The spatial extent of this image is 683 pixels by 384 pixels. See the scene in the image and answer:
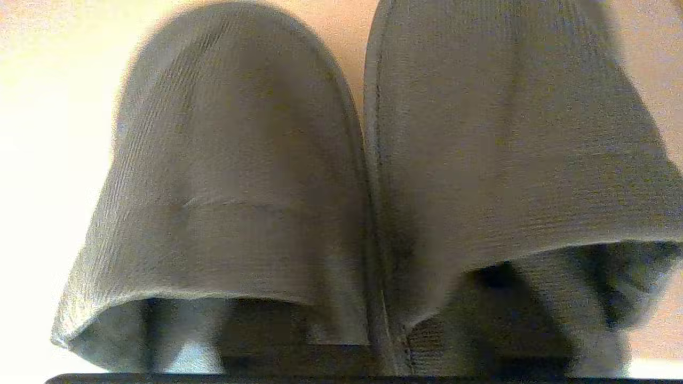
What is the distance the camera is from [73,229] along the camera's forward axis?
0.172 meters

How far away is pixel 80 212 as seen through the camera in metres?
0.175

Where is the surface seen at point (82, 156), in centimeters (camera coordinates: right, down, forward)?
(-14.6, -1.9, 19.0)

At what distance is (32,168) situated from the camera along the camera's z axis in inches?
7.42

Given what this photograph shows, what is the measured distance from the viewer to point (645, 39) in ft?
0.657

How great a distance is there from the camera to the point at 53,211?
177 mm

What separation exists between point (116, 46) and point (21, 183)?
96mm

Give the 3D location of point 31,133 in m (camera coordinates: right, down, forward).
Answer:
(-0.180, -0.033, 0.197)

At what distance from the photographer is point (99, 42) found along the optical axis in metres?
0.213

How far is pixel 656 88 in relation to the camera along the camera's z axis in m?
0.194

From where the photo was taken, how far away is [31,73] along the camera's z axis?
210 millimetres

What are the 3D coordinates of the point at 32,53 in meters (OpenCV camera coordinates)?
(-0.194, -0.086, 0.213)

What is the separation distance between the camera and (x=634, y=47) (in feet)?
0.653

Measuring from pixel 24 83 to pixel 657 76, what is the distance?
374mm
